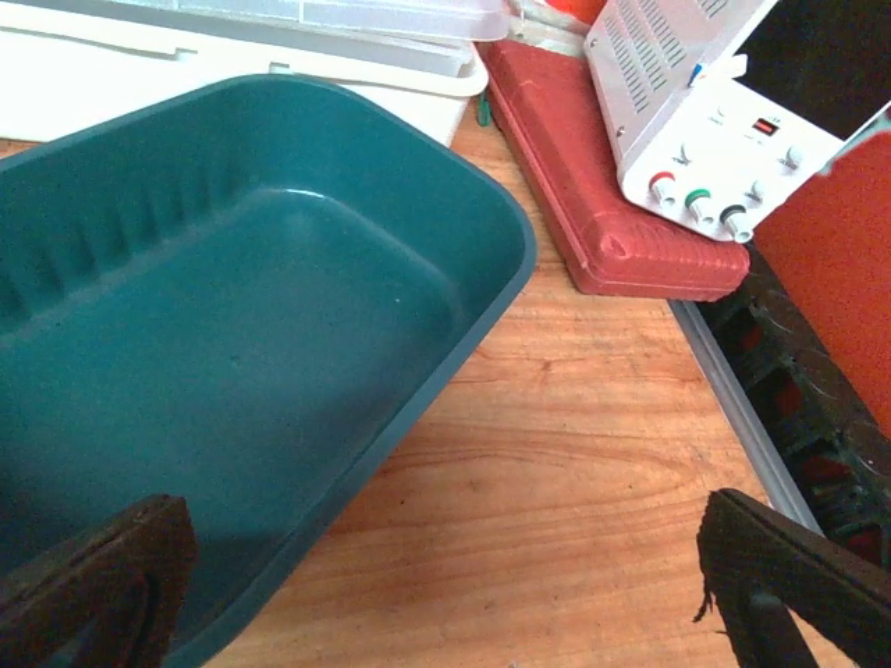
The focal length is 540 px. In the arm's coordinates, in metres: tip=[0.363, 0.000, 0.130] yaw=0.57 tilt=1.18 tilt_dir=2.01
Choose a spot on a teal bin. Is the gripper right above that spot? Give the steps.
Teal bin: at (252, 272)
Where the gripper would land: (350, 641)
Error right in the image ≈ -0.066 m
Error up in the image ≈ 0.151 m
Image right, in the arm's axes = (cos(yaw), sin(yaw)) = (cos(0.57), sin(0.57)) = (0.842, 0.540)
Image up, in the arm's axes = (-sin(yaw), cos(yaw)) = (-0.540, 0.842)
Move = error right · image right + error up · image up = -0.066 · (0.842, 0.540) + 0.151 · (-0.540, 0.842) = (-0.137, 0.092) m
Target = tip + move = (0.363, 0.000) + (-0.137, 0.092) = (0.226, 0.092) m
Distance to move = √((-0.137)² + 0.092²) = 0.165 m
Lined up (within 0.02 m)? 0.165 ≥ 0.02, so no
